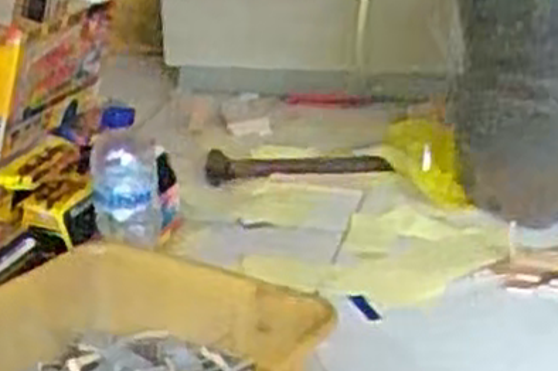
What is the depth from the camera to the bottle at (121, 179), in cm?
98.1
